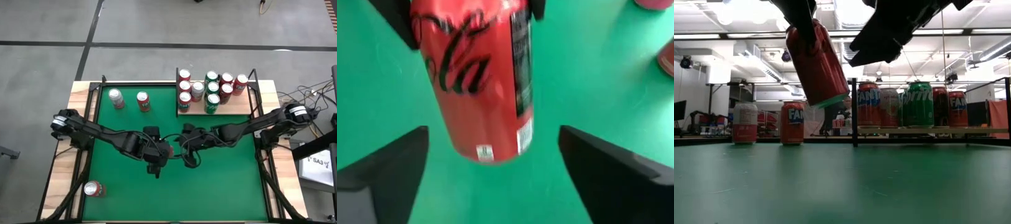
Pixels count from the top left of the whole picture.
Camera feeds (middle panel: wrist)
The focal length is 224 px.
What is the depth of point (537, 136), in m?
0.26
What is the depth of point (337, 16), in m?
0.38
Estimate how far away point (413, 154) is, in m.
0.09
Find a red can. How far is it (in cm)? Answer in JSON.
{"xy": [475, 73], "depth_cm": 10.7}
